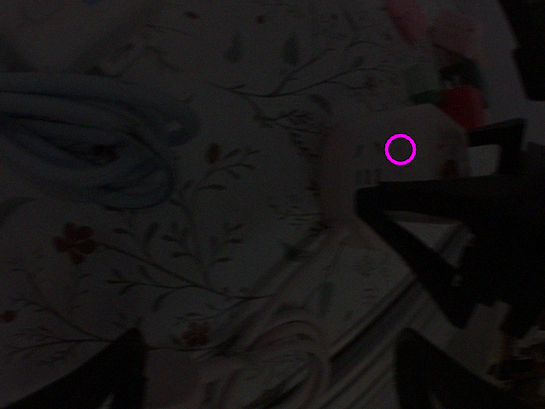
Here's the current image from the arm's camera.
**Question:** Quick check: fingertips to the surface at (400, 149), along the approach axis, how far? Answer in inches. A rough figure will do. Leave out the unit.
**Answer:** 3

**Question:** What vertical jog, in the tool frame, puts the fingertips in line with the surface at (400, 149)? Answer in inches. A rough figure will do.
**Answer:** up by 2

